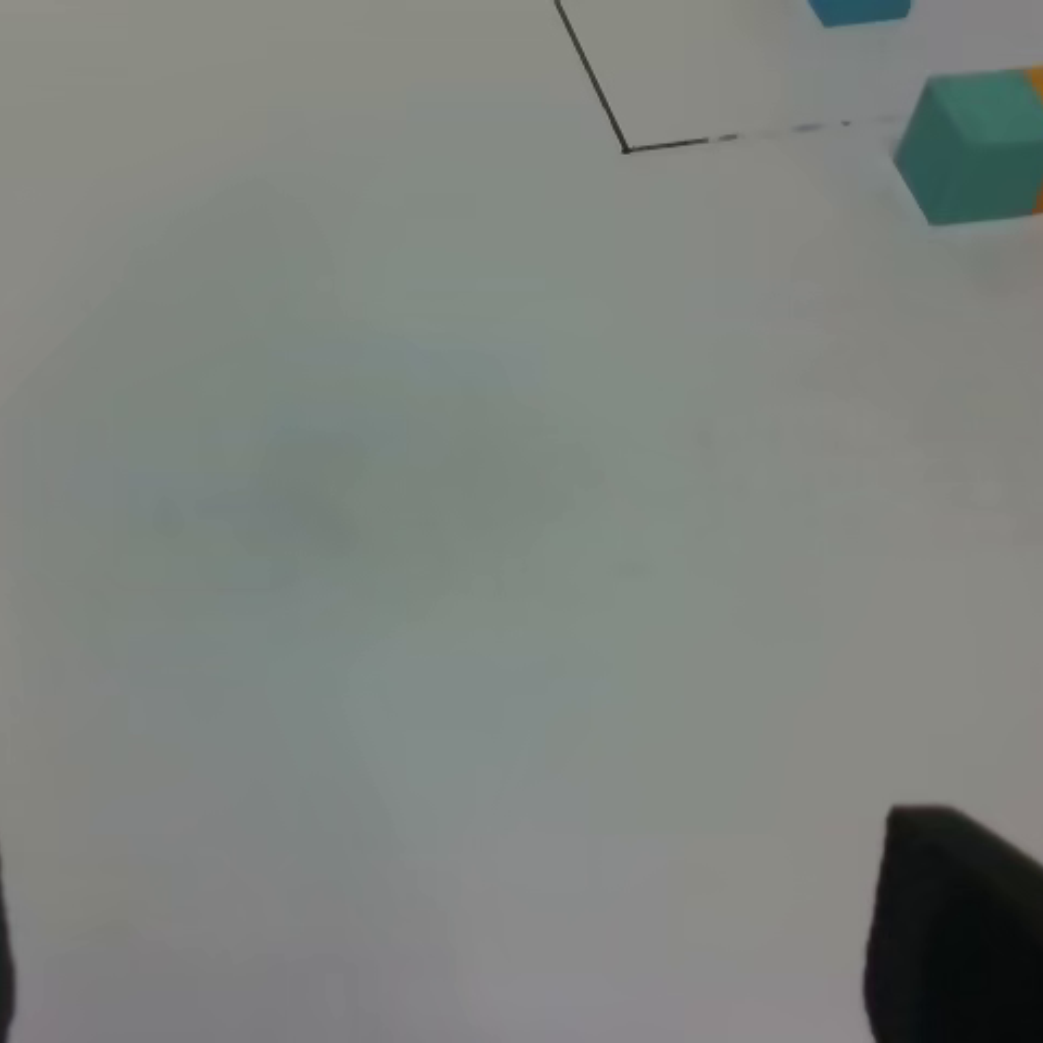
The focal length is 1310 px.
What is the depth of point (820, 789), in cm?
38.1
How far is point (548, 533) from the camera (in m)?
0.428
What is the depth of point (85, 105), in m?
0.537
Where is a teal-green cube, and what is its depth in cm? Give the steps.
Pixel: (978, 153)
Edge pixels: (975, 73), (986, 219)
Size in the image = sqrt((986 - 975)**2 + (219 - 73)**2) = 146 px
Actual size ~ 5.6 cm
Depth = focal length * actual size / size in the image = 1310 * 5.6 / 146 = 50.2 cm
